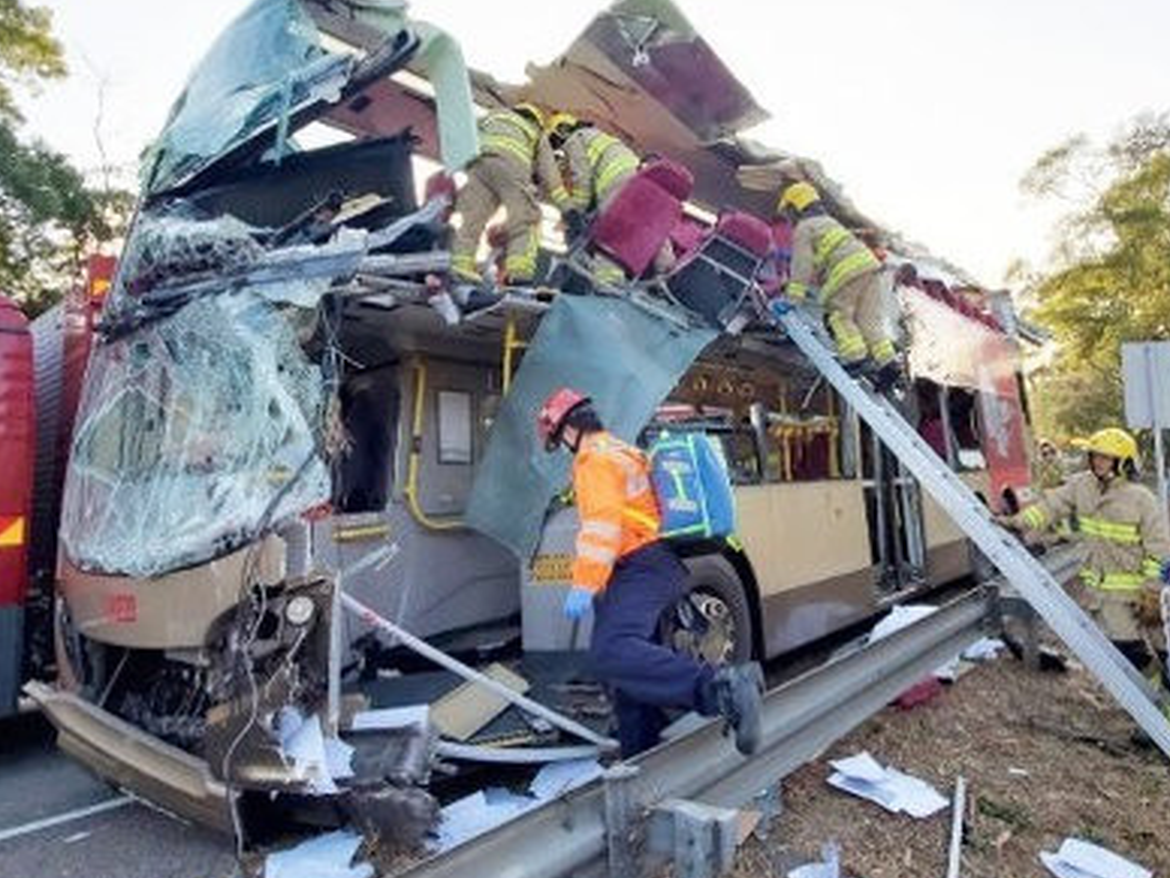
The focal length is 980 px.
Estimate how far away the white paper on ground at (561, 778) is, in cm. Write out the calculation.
Edge pixels: (530, 792), (596, 760)
Physical size ≈ 31.0 cm
Apparent size = √((596 − 530)² + (792 − 760)²) = 73 px
Distance = focal length × physical size / apparent size = 980 × 31.0 / 73 = 416.2 cm
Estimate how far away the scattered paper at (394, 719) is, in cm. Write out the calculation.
Edge pixels: (351, 719), (430, 716)
Physical size ≈ 28.5 cm
Apparent size = √((430 − 351)² + (719 − 716)²) = 79 px
Distance = focal length × physical size / apparent size = 980 × 28.5 / 79 = 353.5 cm
